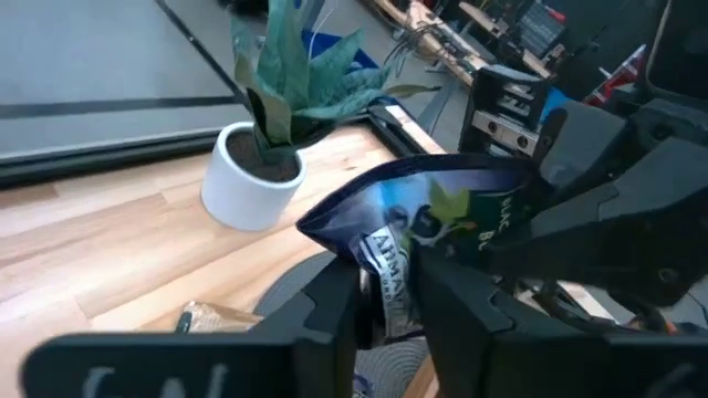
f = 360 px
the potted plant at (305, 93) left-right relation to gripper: left
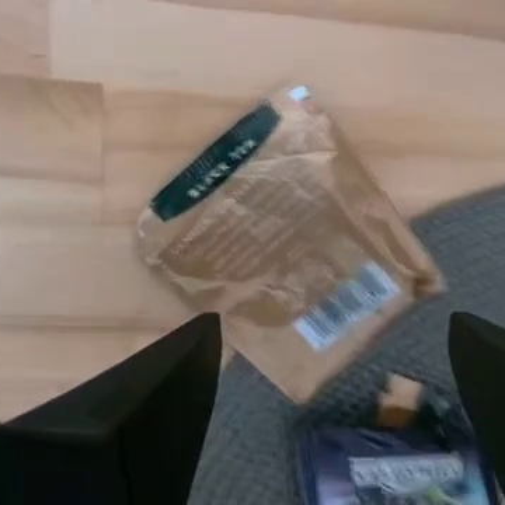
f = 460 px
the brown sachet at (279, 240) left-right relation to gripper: left
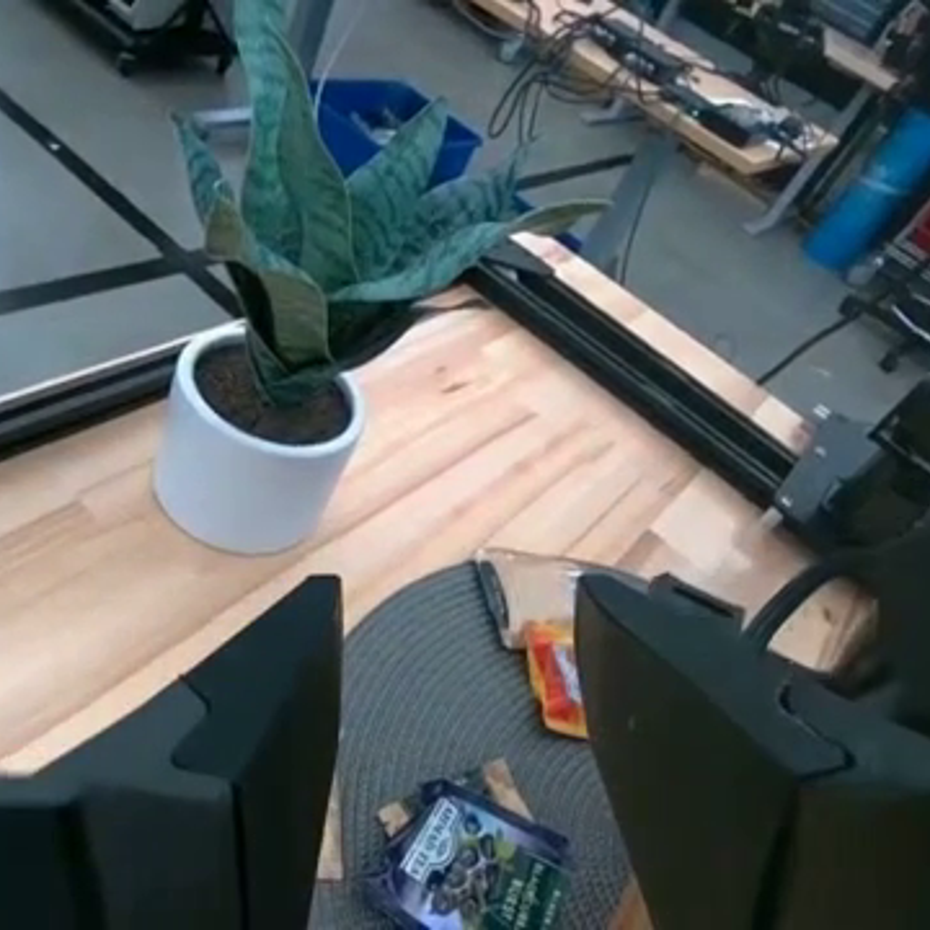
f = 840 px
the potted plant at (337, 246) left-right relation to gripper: left
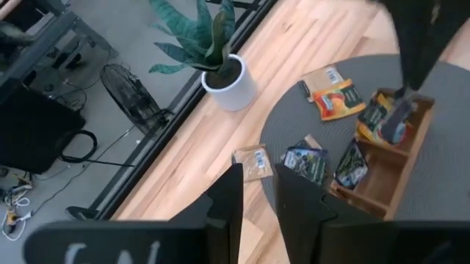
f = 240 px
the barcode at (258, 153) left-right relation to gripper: right
